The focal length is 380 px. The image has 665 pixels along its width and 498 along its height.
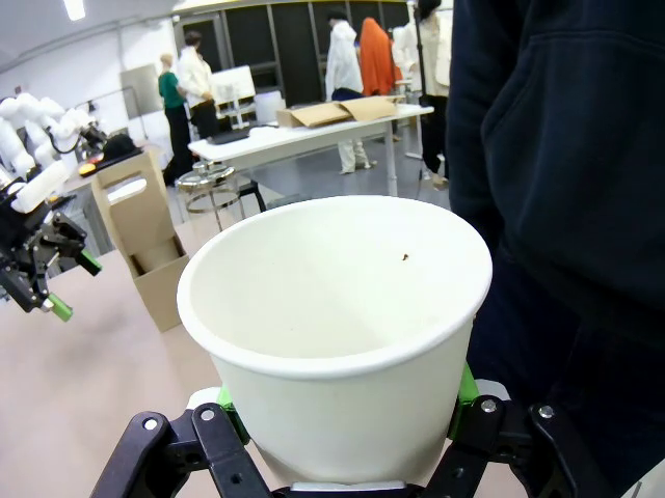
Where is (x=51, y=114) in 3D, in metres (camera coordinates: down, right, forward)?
(-0.871, -1.716, 1.736)

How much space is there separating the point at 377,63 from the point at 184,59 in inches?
89.74

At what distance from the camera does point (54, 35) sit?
3567 millimetres

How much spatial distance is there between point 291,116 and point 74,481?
5.431ft

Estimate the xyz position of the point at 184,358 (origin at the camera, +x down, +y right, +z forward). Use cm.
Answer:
(12.5, -18.4, 43.5)

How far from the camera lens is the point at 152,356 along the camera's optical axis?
44.2cm

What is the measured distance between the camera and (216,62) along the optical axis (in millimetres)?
5549

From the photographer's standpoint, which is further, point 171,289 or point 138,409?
point 171,289

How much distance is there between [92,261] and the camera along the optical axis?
0.46 meters

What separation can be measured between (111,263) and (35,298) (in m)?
0.39

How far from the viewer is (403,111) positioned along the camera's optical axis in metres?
1.79

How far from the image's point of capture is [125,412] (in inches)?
14.19

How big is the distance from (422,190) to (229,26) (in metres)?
4.65

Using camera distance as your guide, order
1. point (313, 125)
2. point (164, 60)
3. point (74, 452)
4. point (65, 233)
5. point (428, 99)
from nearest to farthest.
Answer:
point (74, 452) → point (65, 233) → point (313, 125) → point (428, 99) → point (164, 60)

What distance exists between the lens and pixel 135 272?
0.50 meters

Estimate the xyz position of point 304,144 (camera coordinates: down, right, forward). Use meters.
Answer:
(-0.483, -0.119, 1.579)

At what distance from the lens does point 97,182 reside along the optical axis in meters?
0.43

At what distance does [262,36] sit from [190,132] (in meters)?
2.78

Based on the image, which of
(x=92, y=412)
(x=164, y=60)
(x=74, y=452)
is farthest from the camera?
(x=164, y=60)

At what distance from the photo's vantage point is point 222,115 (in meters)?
4.59

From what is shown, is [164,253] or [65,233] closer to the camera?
[65,233]

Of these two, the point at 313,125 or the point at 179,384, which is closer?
the point at 179,384

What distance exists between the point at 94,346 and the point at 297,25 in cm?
698.0
